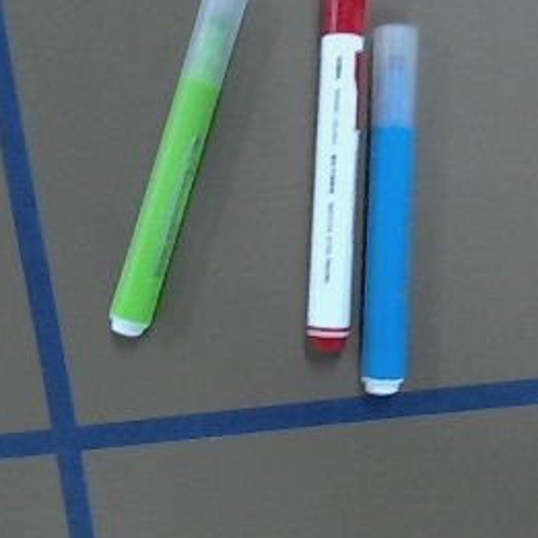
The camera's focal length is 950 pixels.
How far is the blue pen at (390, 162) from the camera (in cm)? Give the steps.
True size ≈ 13.5 cm
Edge pixels: (382, 395), (395, 26)
Apparent size = √((395 − 382)² + (395 − 26)²) = 369 px
Depth = focal length × true size ÷ apparent size = 950 × 13.5 ÷ 369 = 34.8 cm
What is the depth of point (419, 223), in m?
0.36
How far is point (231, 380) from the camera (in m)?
0.37
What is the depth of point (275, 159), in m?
0.36
